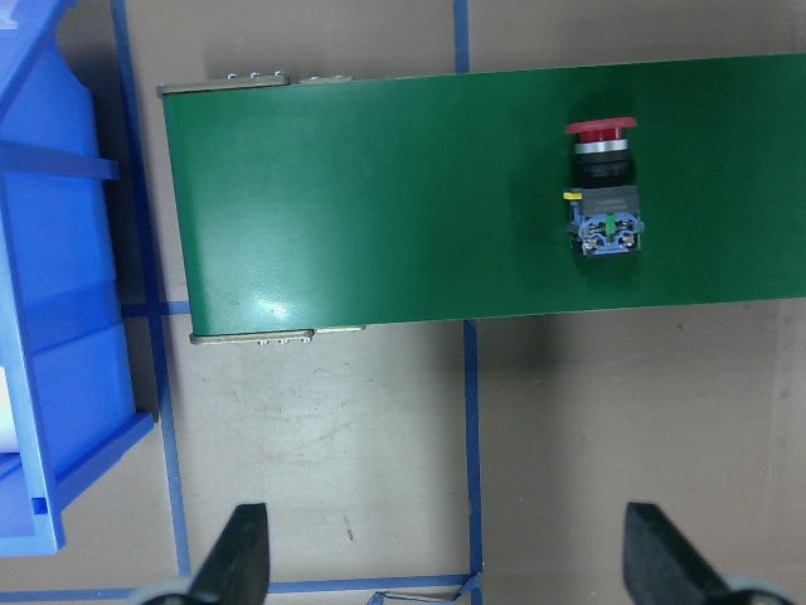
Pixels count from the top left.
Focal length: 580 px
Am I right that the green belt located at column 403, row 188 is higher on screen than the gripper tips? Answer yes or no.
yes

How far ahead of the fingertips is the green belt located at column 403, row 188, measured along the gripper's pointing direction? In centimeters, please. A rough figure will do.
21 centimeters

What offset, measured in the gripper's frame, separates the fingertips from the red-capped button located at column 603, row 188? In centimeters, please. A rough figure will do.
right: 10 centimeters, up: 10 centimeters and forward: 20 centimeters

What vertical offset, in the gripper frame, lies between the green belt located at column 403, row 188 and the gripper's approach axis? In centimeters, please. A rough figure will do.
up: 11 centimeters

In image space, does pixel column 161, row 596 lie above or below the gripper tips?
below

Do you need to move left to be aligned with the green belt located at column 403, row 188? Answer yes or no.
yes

